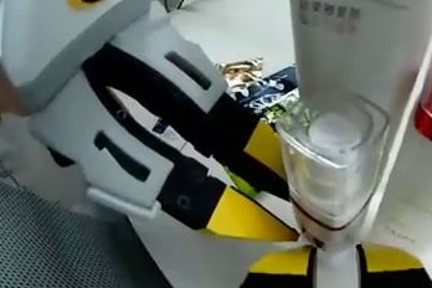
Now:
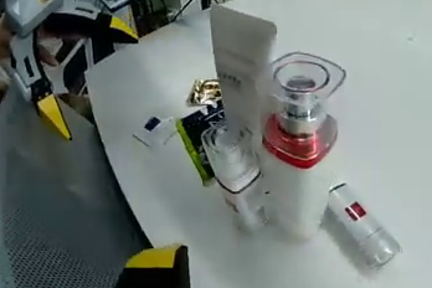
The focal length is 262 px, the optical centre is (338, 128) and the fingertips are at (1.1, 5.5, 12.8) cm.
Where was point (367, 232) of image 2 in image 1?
out of view
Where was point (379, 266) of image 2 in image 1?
out of view
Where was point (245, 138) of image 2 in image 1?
[377, 125]
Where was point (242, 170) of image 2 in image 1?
[358, 188]
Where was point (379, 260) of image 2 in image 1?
out of view
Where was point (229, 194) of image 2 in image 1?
[314, 225]
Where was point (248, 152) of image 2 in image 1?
[377, 152]
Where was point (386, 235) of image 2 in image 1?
out of view
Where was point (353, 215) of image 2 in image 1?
out of view
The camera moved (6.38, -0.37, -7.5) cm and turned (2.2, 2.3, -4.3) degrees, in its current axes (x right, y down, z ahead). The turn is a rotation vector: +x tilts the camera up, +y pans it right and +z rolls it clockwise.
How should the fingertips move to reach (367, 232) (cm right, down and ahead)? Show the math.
In image 1: out of view, so can't triangulate
Estimated depth ~ 20.8 cm
Right of the camera ~ 2.4 cm
Down from the camera ~ 8.8 cm
Offset = (right, down, depth) - fingertips = (2.4, 8.8, 20.8) - (1.1, 5.5, 12.8) = (1.3, 3.3, 8.0) cm
Between the fingers? no
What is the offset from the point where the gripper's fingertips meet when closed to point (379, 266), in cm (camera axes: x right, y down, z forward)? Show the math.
In image 1: out of view, so can't triangulate
Estimated depth ~ 20.0 cm
Right of the camera ~ 3.5 cm
Down from the camera ~ 11.8 cm
Offset = (right, down, depth) - fingertips = (3.5, 11.8, 20.0) - (1.1, 5.5, 12.8) = (2.4, 6.3, 7.2) cm
Between the fingers? no
